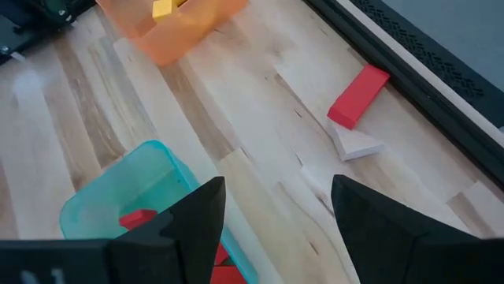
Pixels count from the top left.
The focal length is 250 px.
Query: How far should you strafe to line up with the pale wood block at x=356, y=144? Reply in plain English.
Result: Measured sideways from the fingers, the position of the pale wood block at x=356, y=144 is 9cm right.
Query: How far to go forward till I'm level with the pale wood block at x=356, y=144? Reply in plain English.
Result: The approach-axis offset between the TCP and the pale wood block at x=356, y=144 is 14cm.
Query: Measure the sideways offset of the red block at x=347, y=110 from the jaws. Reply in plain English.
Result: The lateral move that lines the hand up with the red block at x=347, y=110 is 8cm right.
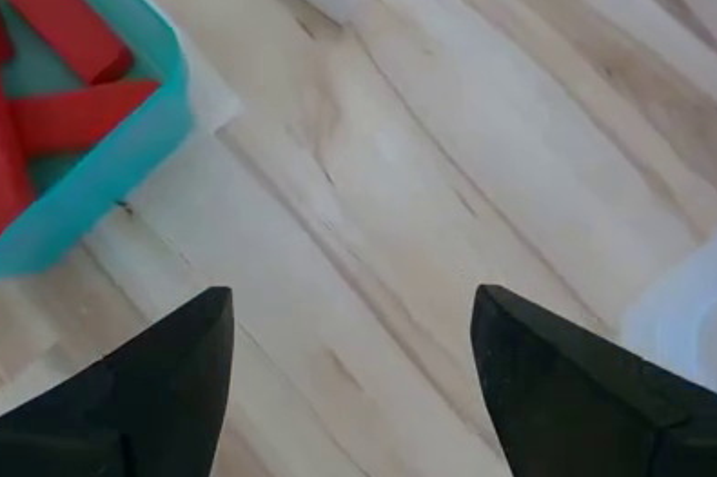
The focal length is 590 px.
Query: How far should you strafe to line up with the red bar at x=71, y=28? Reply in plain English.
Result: Measured sideways from the fingers, the position of the red bar at x=71, y=28 is 12cm left.
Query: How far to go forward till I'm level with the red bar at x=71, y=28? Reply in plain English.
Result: The approach-axis offset between the TCP and the red bar at x=71, y=28 is 18cm.
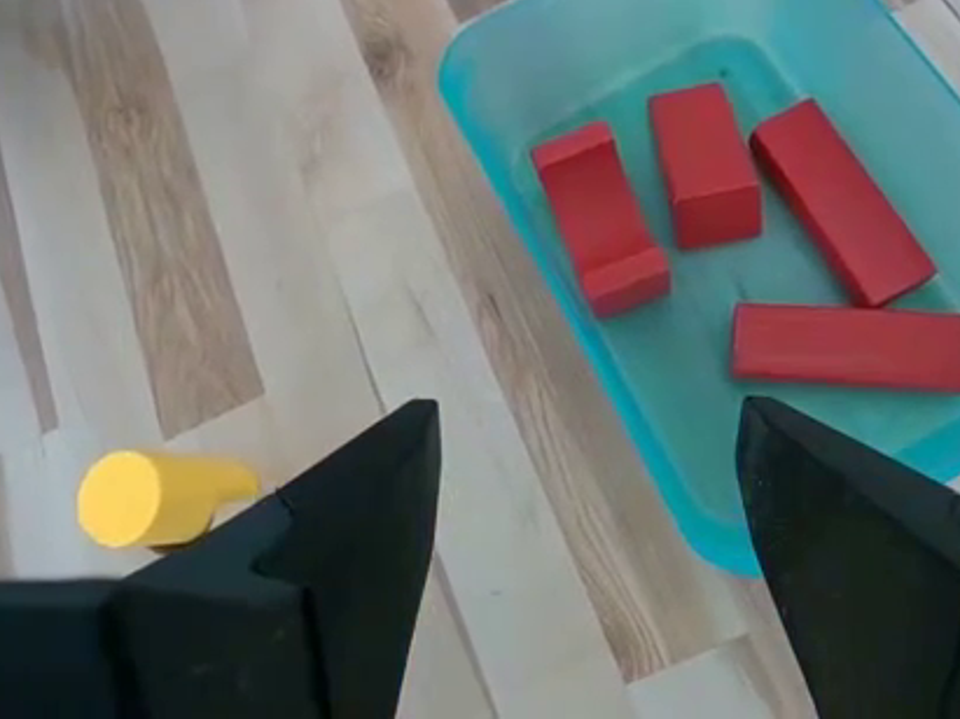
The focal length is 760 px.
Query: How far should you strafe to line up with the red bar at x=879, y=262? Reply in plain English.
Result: Measured sideways from the fingers, the position of the red bar at x=879, y=262 is 11cm right.
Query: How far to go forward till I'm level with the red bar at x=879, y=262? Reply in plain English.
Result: The approach-axis offset between the TCP and the red bar at x=879, y=262 is 14cm.
